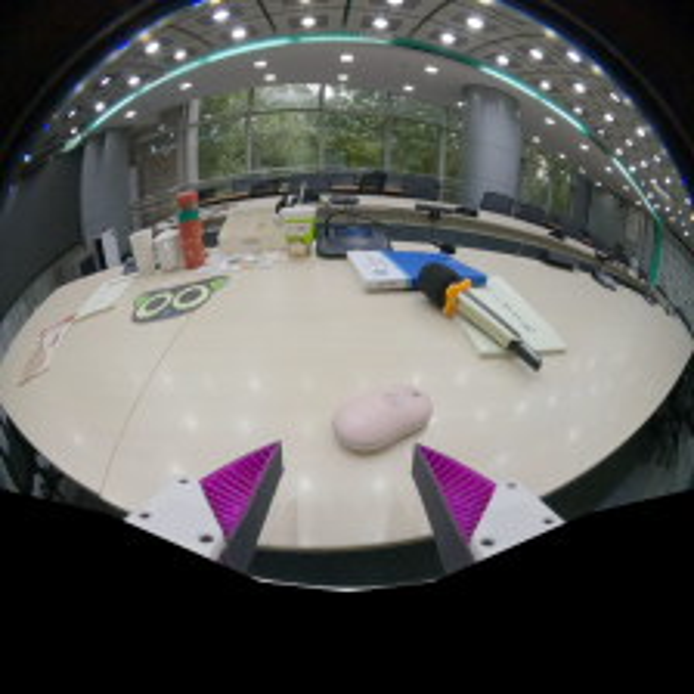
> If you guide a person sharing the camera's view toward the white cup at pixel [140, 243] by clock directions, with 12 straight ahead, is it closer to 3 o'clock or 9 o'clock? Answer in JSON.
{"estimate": "9 o'clock"}
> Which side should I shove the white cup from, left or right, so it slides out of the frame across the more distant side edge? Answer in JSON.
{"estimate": "left"}
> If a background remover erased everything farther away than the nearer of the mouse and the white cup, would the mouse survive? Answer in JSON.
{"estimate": "yes"}
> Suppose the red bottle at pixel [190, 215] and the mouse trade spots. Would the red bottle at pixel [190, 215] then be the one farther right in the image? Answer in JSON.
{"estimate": "yes"}
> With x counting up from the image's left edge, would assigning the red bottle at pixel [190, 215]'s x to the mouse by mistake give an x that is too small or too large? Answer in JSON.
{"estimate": "too small"}
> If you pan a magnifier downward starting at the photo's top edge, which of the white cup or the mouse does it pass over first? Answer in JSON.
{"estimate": "the white cup"}
